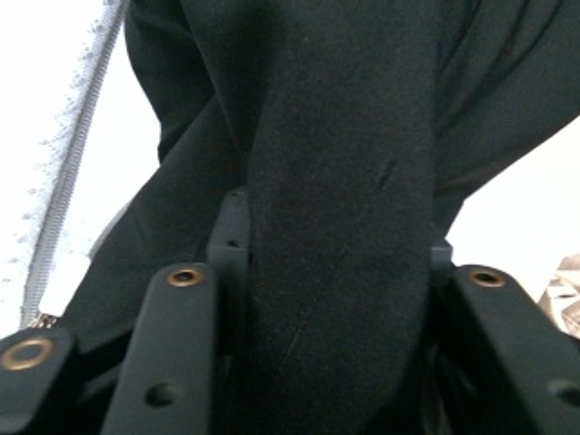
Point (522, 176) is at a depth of 18.2 centimetres.
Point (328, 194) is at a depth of 7.2 centimetres.
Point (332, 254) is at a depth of 7.1 centimetres.
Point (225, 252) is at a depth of 8.0 centimetres.
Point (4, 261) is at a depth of 14.0 centimetres.
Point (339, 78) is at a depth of 7.0 centimetres.
